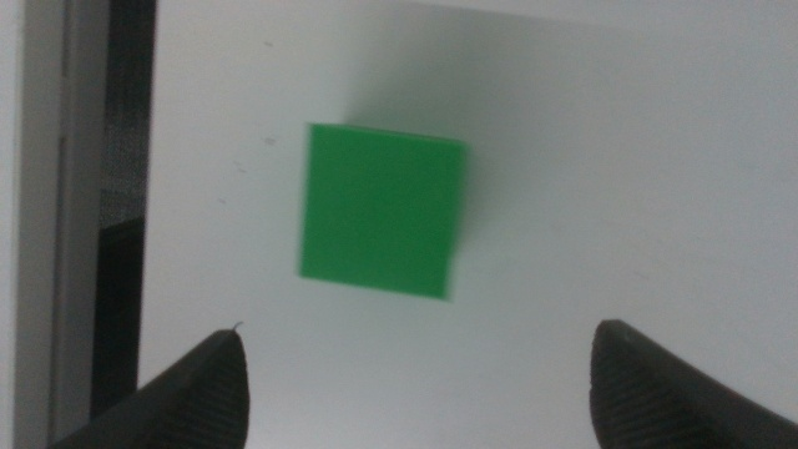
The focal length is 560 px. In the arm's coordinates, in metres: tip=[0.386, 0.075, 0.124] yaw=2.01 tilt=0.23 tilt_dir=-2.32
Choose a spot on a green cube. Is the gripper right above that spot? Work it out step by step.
Green cube: at (383, 208)
Spot straight below the gripper: (433, 277)
Gap right in the image ≈ -0.015 m
Gap up in the image ≈ 0.024 m
Image right, in the arm's axes = (cos(yaw), sin(yaw)) = (cos(2.01), sin(2.01)) = (-0.425, 0.905)
Image up, in the arm's axes = (-sin(yaw), cos(yaw)) = (-0.905, -0.425)
Move = gap right * image right + gap up * image up = -0.015 * (-0.425, 0.905) + 0.024 * (-0.905, -0.425) = (-0.015, -0.024) m
Target = tip + move = (0.386, 0.075) + (-0.015, -0.024) = (0.371, 0.051) m
Length of the move = sqrt((-0.015)^2 + (-0.024)^2) = 0.028 m
Lined up (within 0.02 m)? 0.028 >= 0.02, so no
